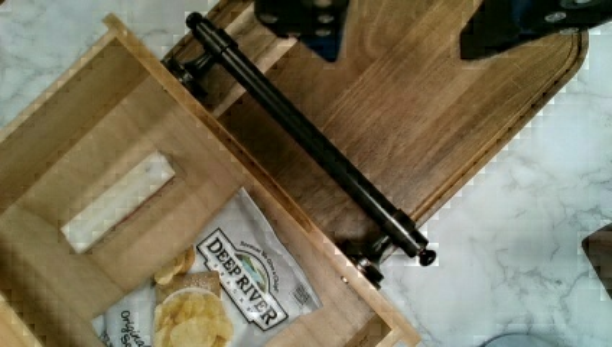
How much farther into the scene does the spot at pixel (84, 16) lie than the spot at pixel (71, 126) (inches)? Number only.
2.7
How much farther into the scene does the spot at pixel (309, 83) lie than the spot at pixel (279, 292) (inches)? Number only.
2.7
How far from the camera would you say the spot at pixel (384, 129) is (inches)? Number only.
17.8
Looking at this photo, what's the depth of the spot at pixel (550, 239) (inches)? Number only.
17.3
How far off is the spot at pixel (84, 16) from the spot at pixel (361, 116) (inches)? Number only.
13.0
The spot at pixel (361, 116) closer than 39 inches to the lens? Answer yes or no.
yes
